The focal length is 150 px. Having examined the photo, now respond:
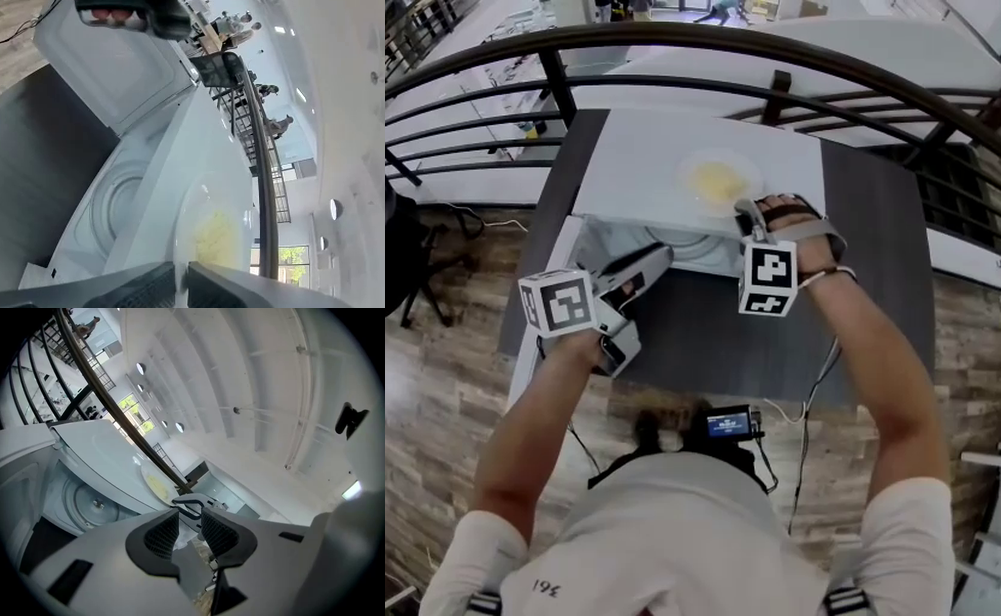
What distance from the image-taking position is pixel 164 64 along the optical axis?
0.264 metres

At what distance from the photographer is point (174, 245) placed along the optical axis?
0.112 meters

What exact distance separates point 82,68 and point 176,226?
0.396 m

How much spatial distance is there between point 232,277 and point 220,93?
211.7 cm

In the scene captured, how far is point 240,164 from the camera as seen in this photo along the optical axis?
0.319 m

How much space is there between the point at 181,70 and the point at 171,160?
18.6 centimetres

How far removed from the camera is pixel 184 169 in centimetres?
16.7

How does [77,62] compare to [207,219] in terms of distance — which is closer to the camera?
[207,219]

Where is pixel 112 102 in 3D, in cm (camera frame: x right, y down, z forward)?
(-18.5, -12.7, 34.2)

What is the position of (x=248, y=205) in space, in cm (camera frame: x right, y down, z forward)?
(12.0, 10.7, 30.9)

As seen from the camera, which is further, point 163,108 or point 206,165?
point 163,108

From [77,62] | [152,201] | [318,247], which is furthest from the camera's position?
[318,247]

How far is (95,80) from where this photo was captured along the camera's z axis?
0.313 meters

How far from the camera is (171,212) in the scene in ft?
0.425

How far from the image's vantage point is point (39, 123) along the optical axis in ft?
0.805

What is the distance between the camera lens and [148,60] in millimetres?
267

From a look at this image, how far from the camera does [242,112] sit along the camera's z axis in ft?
15.067

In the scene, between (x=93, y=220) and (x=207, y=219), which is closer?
(x=207, y=219)

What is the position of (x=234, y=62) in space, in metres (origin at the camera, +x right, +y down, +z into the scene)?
(0.465, -1.029, 1.675)

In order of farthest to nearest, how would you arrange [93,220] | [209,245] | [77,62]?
[77,62] → [93,220] → [209,245]

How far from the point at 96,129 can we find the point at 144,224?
13.53 inches

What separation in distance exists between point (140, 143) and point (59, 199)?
0.228m

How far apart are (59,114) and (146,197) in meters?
0.335
